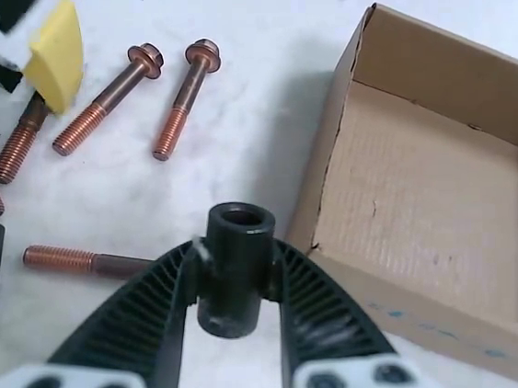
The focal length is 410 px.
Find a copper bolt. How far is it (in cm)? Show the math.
Location: (145, 58)
Edges: (70, 153), (156, 48)
Size in the image = √((156 - 70)² + (153 - 48)²) = 136 px
Real size ≈ 7.5 cm
Depth = focal length · real size / size in the image = 410 · 7.5 / 136 = 22.6 cm
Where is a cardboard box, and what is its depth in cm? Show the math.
Location: (419, 210)
Edges: (400, 334), (499, 54)
Size in the image = √((499 - 400)² + (334 - 54)²) = 297 px
Real size ≈ 15.7 cm
Depth = focal length · real size / size in the image = 410 · 15.7 / 297 = 21.7 cm
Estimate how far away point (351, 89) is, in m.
0.266
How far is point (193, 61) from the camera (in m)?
0.240
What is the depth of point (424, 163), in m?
0.249
